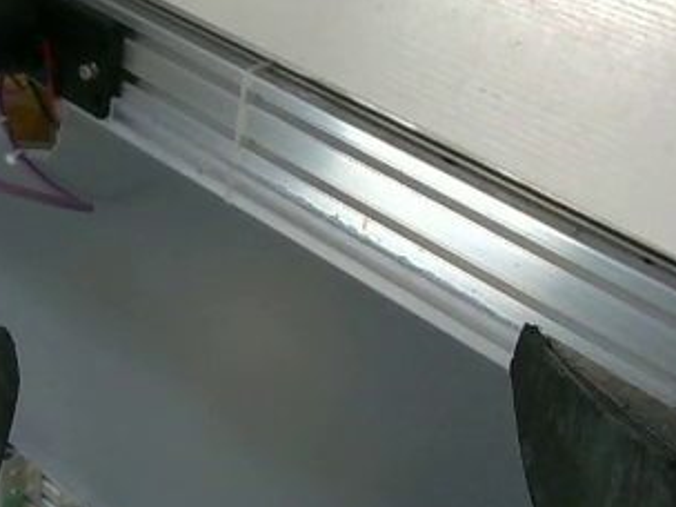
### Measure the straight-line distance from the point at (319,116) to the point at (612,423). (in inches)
15.7 inches

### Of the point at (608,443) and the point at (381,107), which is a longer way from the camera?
the point at (381,107)

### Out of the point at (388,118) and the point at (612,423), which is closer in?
the point at (612,423)

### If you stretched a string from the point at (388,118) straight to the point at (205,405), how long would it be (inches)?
11.5 inches

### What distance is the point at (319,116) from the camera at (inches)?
19.2 inches

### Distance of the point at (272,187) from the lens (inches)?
20.9 inches

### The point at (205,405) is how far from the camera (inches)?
25.8 inches

